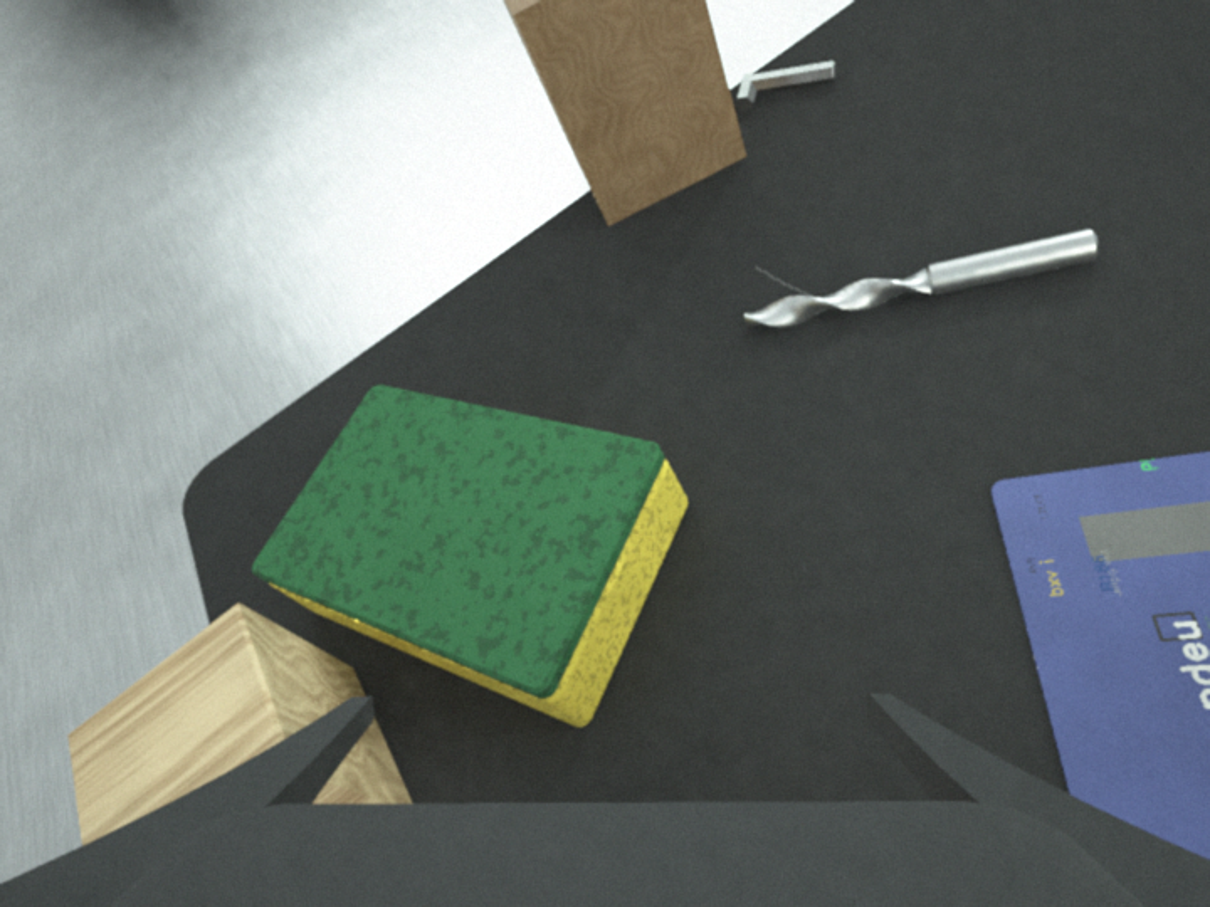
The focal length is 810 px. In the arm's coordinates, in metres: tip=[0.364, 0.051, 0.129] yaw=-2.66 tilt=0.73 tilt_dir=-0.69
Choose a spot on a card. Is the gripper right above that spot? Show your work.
Card: at (1121, 632)
Going straight down, the gripper lands at: (673, 754)
Offset right in the image ≈ 0.098 m
Offset up in the image ≈ 0.015 m
Image right, in the arm's axes = (cos(yaw), sin(yaw)) = (cos(-2.66), sin(-2.66)) = (-0.886, -0.463)
Image up, in the arm's axes = (-sin(yaw), cos(yaw)) = (0.463, -0.886)
Move = offset right × image right + offset up × image up = 0.098 × (-0.886, -0.463) + 0.015 × (0.463, -0.886) = (-0.080, -0.059) m
Target = tip + move = (0.364, 0.051) + (-0.080, -0.059) = (0.284, -0.008) m
Length of the move = √((-0.080)² + (-0.059)²) = 0.099 m
Lined up (within 0.02 m)? 0.099 ≥ 0.02, so no
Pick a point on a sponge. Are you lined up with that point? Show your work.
Sponge: at (483, 543)
Going straight down, the gripper lands at: (673, 754)
Offset right in the image ≈ -0.039 m
Offset up in the image ≈ 0.048 m
Image right, in the arm's axes = (cos(yaw), sin(yaw)) = (cos(-2.66), sin(-2.66)) = (-0.886, -0.463)
Image up, in the arm's axes = (-sin(yaw), cos(yaw)) = (0.463, -0.886)
Move = offset right × image right + offset up × image up = -0.039 × (-0.886, -0.463) + 0.048 × (0.463, -0.886) = (0.057, -0.024) m
Target = tip + move = (0.364, 0.051) + (0.057, -0.024) = (0.421, 0.027) m
Length of the move = √(0.057² + (-0.024)²) = 0.062 m
Lined up (within 0.02 m)? 0.062 ≥ 0.02, so no
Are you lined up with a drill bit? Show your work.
Drill bit: at (940, 277)
Going straight down, the gripper lands at: (673, 754)
Offset right in the image ≈ 0.085 m
Offset up in the image ≈ 0.120 m
Image right, in the arm's axes = (cos(yaw), sin(yaw)) = (cos(-2.66), sin(-2.66)) = (-0.886, -0.463)
Image up, in the arm's axes = (-sin(yaw), cos(yaw)) = (0.463, -0.886)
Move = offset right × image right + offset up × image up = 0.085 × (-0.886, -0.463) + 0.120 × (0.463, -0.886) = (-0.020, -0.146) m
Target = tip + move = (0.364, 0.051) + (-0.020, -0.146) = (0.344, -0.095) m
Length of the move = √((-0.020)² + (-0.146)²) = 0.147 m
Lined up (within 0.02 m)? 0.147 ≥ 0.02, so no
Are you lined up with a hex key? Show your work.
Hex key: at (782, 81)
Going straight down, the gripper lands at: (673, 754)
Offset right in the image ≈ 0.056 m
Offset up in the image ≈ 0.241 m
Image right, in the arm's axes = (cos(yaw), sin(yaw)) = (cos(-2.66), sin(-2.66)) = (-0.886, -0.463)
Image up, in the arm's axes = (-sin(yaw), cos(yaw)) = (0.463, -0.886)
Move = offset right × image right + offset up × image up = 0.056 × (-0.886, -0.463) + 0.241 × (0.463, -0.886) = (0.062, -0.239) m
Target = tip + move = (0.364, 0.051) + (0.062, -0.239) = (0.426, -0.188) m
Length of the move = √(0.062² + (-0.239)²) = 0.247 m
Lined up (within 0.02 m)? 0.247 ≥ 0.02, so no
